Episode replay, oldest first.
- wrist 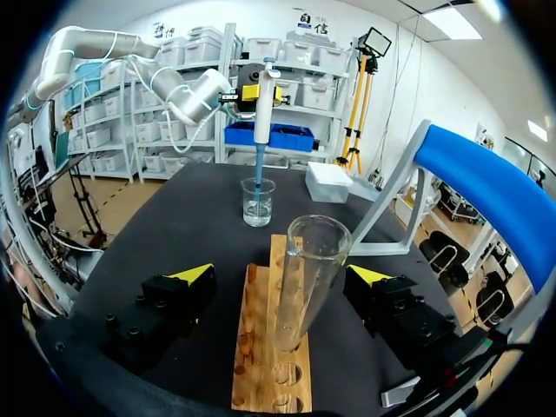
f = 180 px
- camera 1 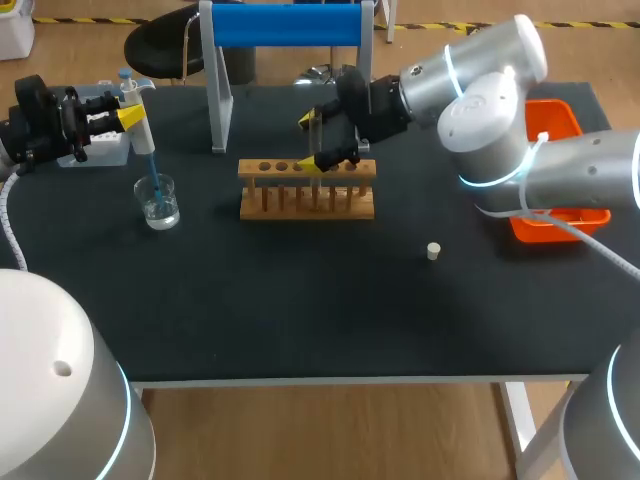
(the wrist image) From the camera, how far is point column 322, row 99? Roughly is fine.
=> about 141 cm
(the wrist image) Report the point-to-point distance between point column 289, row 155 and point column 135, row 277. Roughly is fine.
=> about 207 cm
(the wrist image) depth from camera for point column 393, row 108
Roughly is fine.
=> about 190 cm
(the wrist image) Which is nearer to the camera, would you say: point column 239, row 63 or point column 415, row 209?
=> point column 415, row 209
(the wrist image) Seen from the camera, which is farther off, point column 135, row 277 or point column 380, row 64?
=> point column 380, row 64
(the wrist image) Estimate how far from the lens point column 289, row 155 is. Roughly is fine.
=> about 213 cm
